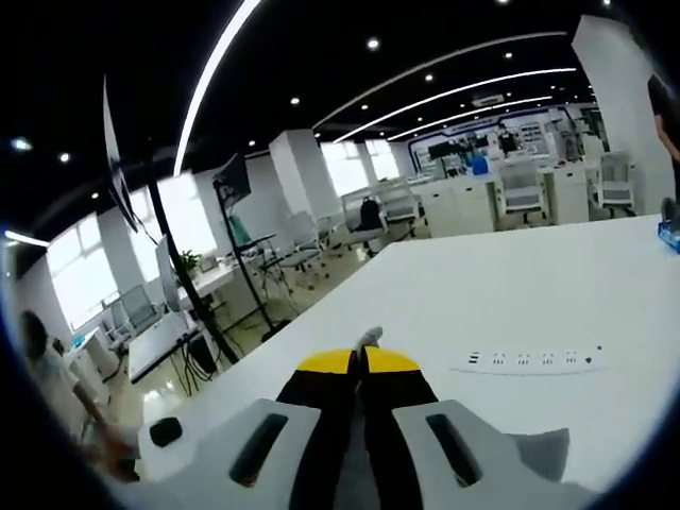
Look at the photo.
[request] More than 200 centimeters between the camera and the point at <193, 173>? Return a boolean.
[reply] True
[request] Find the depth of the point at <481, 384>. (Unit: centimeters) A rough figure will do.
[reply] 23 centimeters.
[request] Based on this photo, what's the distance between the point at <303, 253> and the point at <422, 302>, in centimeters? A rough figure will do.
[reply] 269 centimeters.
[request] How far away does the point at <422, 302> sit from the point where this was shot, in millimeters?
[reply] 499 millimeters.
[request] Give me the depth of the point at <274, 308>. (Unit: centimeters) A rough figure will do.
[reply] 261 centimeters.
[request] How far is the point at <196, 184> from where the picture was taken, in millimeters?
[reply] 3660 millimeters.
